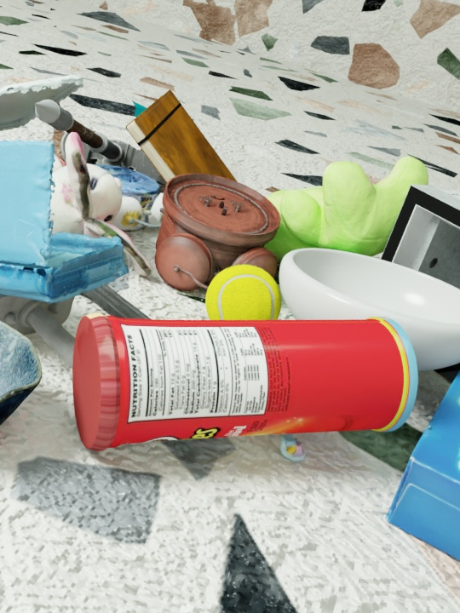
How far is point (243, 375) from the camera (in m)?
0.476
